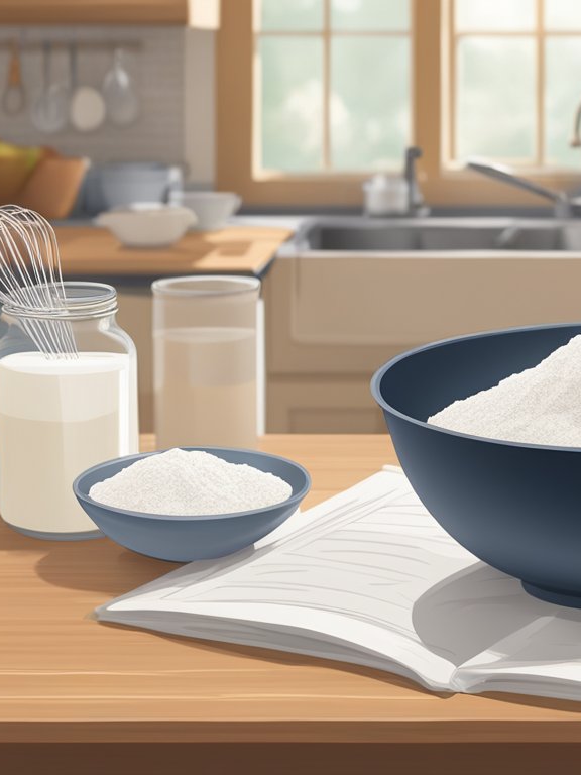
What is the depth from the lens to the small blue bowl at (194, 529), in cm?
97.2
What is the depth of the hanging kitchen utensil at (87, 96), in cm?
358.4
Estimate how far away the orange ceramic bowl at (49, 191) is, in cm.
343.2
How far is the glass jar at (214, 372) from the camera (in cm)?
120.1
